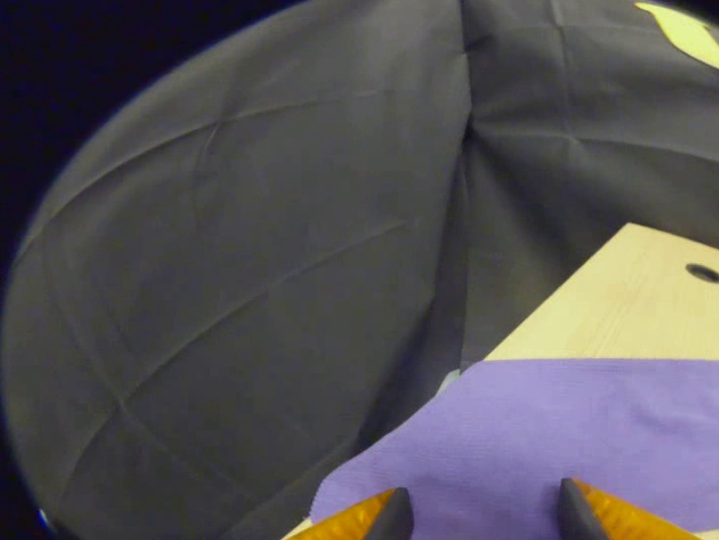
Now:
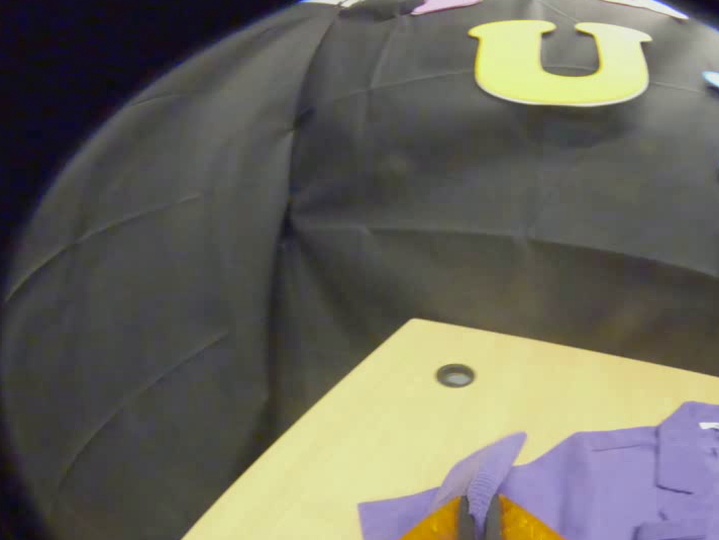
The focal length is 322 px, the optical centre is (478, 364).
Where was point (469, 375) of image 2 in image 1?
[712, 276]
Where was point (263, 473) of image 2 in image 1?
[538, 338]
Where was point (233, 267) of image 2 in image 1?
[416, 157]
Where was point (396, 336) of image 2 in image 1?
[626, 238]
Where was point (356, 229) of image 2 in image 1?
[564, 137]
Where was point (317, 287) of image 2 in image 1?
[505, 193]
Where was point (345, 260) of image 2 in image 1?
[547, 166]
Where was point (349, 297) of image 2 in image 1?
[547, 205]
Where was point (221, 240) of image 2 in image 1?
[404, 128]
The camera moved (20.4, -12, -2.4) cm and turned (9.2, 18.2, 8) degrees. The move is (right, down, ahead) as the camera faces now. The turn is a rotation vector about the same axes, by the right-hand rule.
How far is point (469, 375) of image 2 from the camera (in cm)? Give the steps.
Same point in image 1: (712, 276)
Lens distortion: too large to triangulate
Estimated depth ≈ 47.1 cm
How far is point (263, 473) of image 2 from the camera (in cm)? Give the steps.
Same point in image 1: (538, 338)
Lens distortion: too large to triangulate
Estimated depth ≈ 28.0 cm
